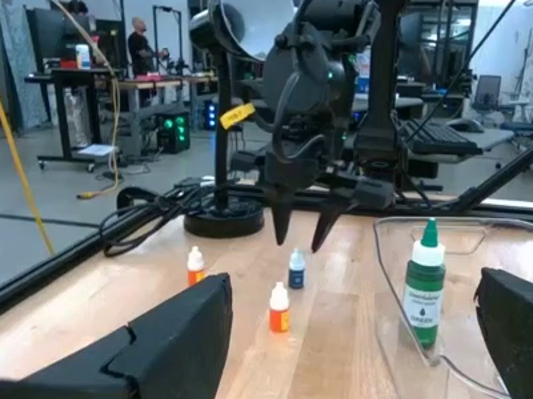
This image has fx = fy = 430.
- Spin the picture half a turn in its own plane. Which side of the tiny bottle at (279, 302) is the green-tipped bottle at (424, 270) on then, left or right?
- left
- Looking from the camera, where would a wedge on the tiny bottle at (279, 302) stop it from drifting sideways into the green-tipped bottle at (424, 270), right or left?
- right
